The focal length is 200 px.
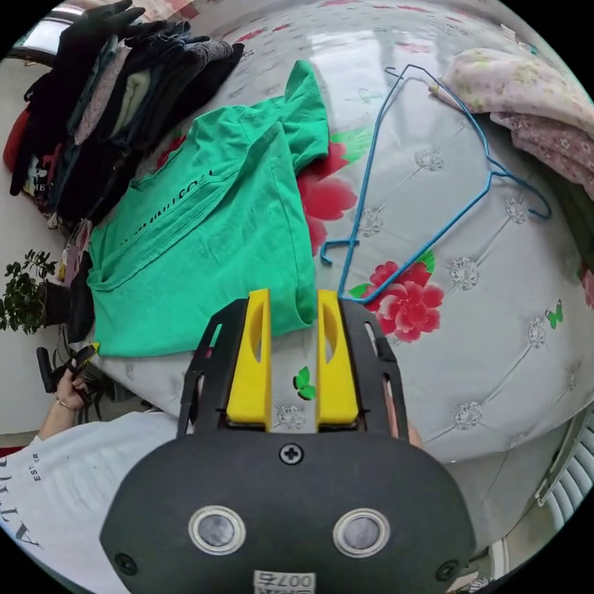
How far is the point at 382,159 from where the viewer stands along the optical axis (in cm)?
20.5

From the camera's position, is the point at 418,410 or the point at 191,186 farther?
the point at 191,186

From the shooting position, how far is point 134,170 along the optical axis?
453mm

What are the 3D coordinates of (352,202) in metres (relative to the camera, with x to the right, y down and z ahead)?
(0.064, -0.106, 0.214)

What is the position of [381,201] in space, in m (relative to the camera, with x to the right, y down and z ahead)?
(0.095, -0.105, 0.203)

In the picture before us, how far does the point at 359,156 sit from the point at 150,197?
0.443 metres

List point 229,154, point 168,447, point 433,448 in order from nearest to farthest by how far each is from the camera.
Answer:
point 168,447 → point 433,448 → point 229,154

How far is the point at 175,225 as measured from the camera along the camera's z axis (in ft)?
1.006

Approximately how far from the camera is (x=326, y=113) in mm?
231

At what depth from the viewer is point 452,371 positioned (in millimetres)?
163

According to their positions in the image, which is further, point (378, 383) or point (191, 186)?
point (191, 186)

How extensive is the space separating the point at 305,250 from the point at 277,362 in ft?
0.413

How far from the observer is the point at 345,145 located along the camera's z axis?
0.222m

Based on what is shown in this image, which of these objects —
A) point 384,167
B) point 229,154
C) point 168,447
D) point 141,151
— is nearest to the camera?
point 168,447

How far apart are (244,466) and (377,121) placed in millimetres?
354

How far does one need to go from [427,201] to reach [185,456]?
0.883 ft

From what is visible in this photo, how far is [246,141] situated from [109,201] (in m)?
0.627

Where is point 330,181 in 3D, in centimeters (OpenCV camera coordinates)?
(4.2, -14.0, 22.5)

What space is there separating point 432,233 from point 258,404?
219 mm

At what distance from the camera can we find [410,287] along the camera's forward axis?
0.187 m

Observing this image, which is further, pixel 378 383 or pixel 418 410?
pixel 418 410

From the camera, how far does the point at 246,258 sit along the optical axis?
0.241 metres

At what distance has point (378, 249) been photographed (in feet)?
0.658
